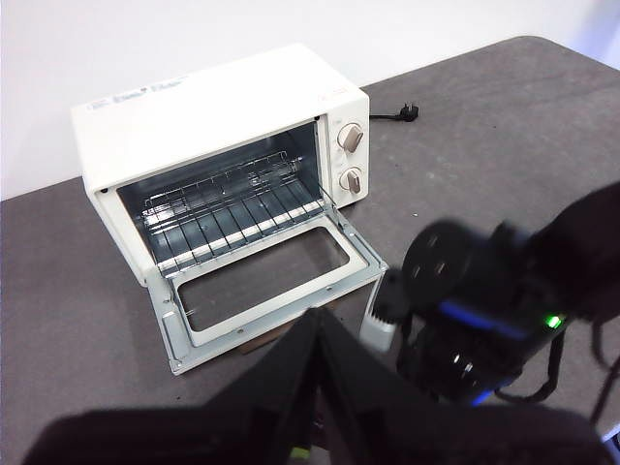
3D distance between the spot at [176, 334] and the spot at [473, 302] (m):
0.378
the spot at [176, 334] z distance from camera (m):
0.525
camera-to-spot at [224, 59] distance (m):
0.835
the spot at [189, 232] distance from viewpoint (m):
0.652
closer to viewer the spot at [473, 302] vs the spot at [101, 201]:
spot at [473, 302]
